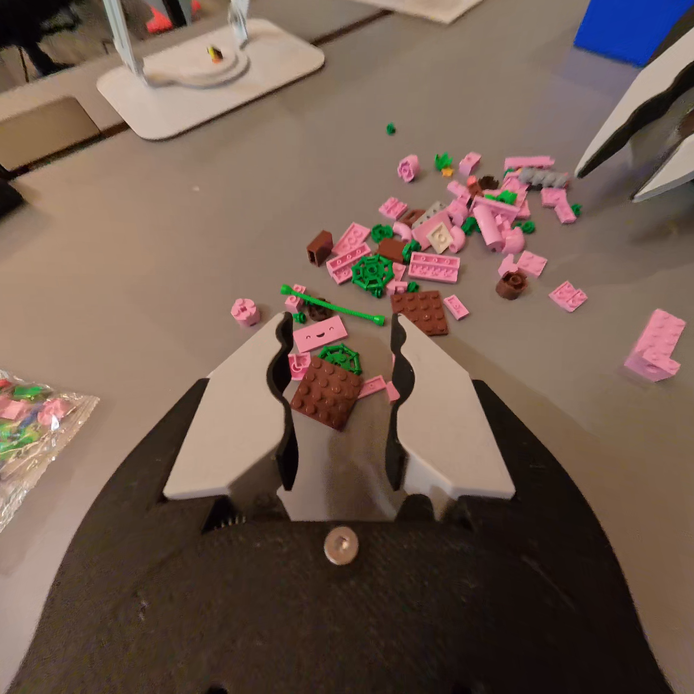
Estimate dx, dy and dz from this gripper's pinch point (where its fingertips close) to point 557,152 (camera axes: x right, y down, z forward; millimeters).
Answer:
(180, -153, 97)

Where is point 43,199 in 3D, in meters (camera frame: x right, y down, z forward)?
(-0.265, -0.129, 0.254)

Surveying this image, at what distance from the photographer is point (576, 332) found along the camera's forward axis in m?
0.179

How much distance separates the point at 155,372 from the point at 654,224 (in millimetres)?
358

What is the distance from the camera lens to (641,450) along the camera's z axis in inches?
5.89

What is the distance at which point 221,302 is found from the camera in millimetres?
201

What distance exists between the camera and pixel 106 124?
0.300 meters

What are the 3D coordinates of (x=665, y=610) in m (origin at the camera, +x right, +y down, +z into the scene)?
(0.135, 0.112, 0.123)

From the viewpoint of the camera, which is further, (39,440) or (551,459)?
(39,440)

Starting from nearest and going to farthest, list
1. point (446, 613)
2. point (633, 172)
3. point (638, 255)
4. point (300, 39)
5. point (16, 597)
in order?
point (446, 613), point (16, 597), point (638, 255), point (633, 172), point (300, 39)

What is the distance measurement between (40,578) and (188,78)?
1.430 ft

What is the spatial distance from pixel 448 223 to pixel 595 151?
0.085m

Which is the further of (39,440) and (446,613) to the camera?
(39,440)

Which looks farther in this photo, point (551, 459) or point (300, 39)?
point (300, 39)

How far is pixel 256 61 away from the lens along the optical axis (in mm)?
333

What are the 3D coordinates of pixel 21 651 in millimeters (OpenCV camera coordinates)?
(-143, 134, 128)

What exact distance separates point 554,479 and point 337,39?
0.500 meters

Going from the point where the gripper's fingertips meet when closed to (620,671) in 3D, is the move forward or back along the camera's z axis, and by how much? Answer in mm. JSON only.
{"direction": "back", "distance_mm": 112}

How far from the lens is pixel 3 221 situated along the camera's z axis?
24.5cm

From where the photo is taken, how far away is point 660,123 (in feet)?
0.591

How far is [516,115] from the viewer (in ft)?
0.901

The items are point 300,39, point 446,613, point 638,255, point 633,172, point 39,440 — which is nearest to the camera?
point 446,613

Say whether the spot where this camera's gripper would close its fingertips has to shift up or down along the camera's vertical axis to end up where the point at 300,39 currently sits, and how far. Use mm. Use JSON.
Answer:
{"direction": "up", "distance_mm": 366}

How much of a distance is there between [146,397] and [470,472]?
0.604ft

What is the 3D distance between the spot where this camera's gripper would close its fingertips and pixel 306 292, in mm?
61

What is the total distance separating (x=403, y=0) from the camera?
0.387 metres

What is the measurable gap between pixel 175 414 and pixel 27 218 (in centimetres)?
30.4
